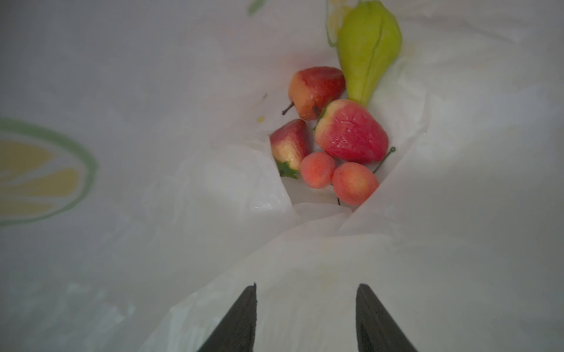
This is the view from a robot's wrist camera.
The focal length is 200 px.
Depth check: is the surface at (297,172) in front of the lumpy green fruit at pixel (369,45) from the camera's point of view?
no

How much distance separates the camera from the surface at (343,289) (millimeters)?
180

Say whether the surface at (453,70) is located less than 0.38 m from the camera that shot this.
yes

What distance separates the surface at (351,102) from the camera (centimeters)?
18.3

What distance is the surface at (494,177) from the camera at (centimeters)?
14.7

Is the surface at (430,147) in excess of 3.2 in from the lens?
yes

